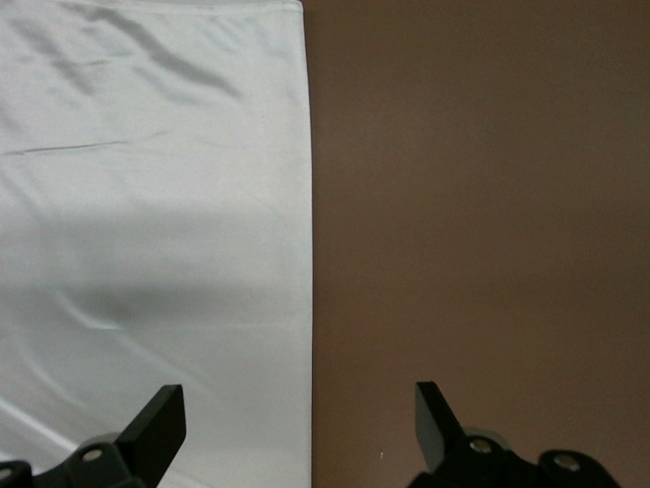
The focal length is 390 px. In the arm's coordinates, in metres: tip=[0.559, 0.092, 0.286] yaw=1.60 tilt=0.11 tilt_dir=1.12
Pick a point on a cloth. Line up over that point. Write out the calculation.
Cloth: pixel (156, 165)
Where the gripper would land: (290, 257)
Gap right in the image ≈ -0.136 m
Gap up in the image ≈ 0.103 m
Image right, in the arm's axes = (cos(yaw), sin(yaw)) = (cos(1.60), sin(1.60)) = (-0.029, 1.000)
Image up, in the arm's axes = (-sin(yaw), cos(yaw)) = (-1.000, -0.029)
Move = gap right · image right + gap up · image up = -0.136 · (-0.029, 1.000) + 0.103 · (-1.000, -0.029) = (-0.099, -0.139) m
Target = tip + move = (0.559, 0.092) + (-0.099, -0.139) = (0.460, -0.047) m
Distance to move = √((-0.099)² + (-0.139)²) = 0.171 m
Lined up before the move (within 0.02 m)? 0.171 ≥ 0.02, so no
